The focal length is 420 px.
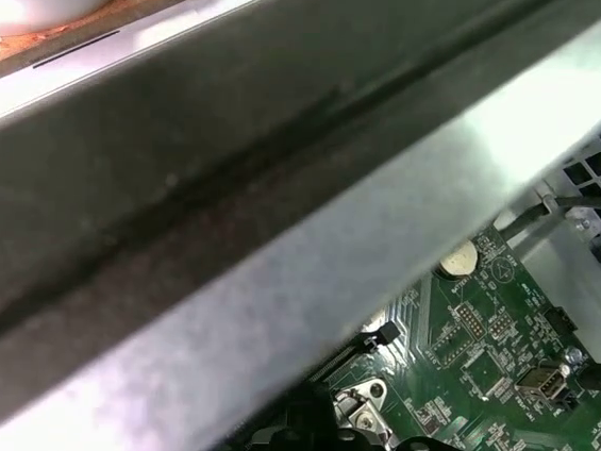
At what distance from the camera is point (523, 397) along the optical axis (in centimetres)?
18.7

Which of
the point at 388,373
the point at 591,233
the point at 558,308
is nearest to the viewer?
the point at 388,373

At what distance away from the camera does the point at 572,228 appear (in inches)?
9.21

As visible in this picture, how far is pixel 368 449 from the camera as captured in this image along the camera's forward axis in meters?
0.10

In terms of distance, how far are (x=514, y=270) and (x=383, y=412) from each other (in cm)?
9.3

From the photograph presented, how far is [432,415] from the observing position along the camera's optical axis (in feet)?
0.57

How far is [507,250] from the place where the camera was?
205 millimetres

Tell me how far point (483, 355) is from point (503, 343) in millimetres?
12

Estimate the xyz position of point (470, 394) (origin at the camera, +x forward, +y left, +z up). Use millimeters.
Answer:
(181, -73, -73)

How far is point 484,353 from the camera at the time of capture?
0.615 ft

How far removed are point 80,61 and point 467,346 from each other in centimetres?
22.4

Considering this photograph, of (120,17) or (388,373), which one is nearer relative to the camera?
(388,373)

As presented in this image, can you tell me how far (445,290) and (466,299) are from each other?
1.1 cm

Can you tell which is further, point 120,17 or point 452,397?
point 120,17

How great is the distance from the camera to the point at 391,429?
16.8cm

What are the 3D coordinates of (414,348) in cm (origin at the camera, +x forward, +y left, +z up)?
(18.0, -4.9, -5.3)

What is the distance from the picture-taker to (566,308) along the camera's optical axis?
220 millimetres

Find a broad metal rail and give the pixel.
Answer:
(266, 248)
